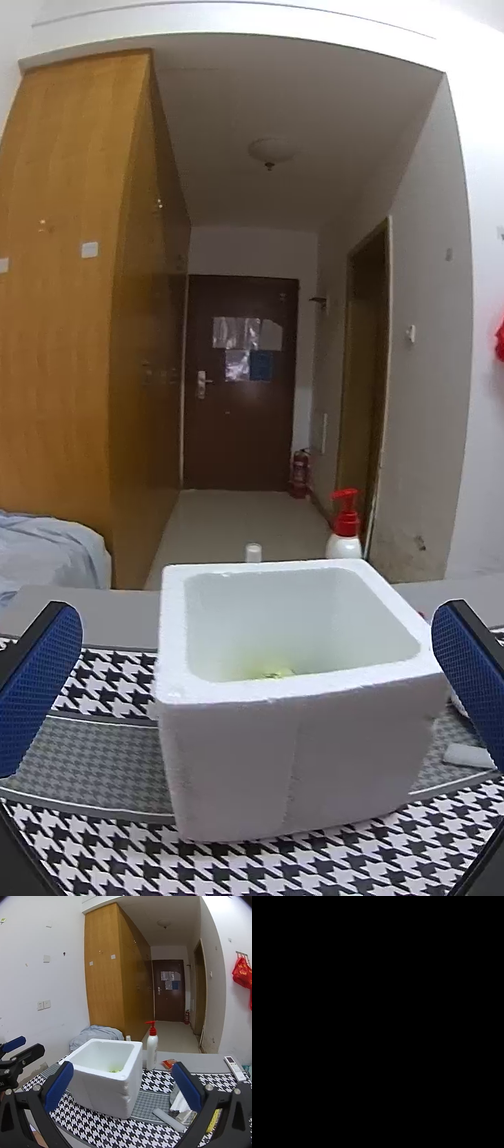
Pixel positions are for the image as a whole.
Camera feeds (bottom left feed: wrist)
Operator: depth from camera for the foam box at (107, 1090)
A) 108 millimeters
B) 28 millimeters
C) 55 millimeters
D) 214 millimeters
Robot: D
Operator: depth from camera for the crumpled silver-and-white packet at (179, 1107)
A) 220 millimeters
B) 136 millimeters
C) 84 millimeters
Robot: A
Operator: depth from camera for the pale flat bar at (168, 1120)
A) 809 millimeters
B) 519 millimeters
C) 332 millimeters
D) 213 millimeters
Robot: D
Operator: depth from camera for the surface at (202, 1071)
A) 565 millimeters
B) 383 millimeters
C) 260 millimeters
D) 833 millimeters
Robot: B
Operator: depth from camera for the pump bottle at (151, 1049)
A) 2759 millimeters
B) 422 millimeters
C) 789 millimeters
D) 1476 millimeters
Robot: B
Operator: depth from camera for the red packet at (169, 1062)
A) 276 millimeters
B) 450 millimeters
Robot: B
